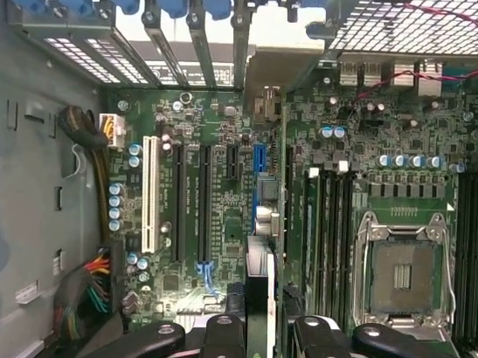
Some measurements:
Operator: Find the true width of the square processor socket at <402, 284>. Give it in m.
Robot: roughly 0.050 m
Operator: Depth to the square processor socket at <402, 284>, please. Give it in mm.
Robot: roughly 271 mm
